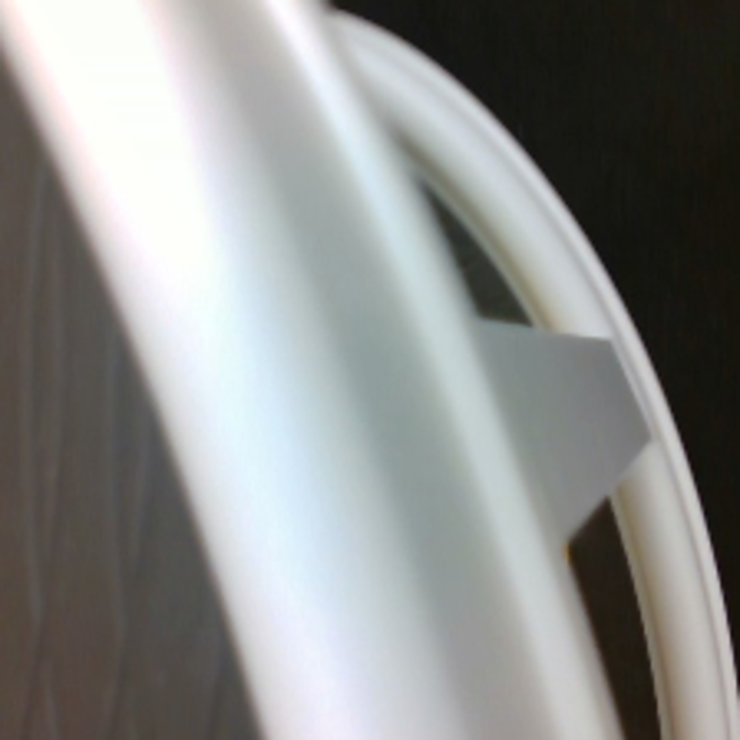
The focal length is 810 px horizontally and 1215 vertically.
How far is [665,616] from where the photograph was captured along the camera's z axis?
0.20 metres

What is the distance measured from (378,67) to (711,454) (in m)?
0.11

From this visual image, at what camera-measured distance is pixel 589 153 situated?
0.750 ft

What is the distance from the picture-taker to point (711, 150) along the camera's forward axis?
21.7cm

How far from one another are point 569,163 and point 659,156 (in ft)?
0.08

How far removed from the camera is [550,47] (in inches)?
9.15

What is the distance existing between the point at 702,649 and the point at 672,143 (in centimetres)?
8.9

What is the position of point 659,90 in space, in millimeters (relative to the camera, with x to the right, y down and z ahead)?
(75, -51, 222)

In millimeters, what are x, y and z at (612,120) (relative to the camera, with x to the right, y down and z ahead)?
(64, -46, 227)

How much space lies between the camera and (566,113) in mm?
231

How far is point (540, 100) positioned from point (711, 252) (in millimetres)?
55

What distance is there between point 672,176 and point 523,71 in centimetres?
4.6

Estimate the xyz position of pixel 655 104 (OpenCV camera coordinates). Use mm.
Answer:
(74, -48, 222)

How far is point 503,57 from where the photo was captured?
0.24 meters

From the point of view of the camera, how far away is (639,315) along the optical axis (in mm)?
224

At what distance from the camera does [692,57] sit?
0.22 m

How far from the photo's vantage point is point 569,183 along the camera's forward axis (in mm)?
230
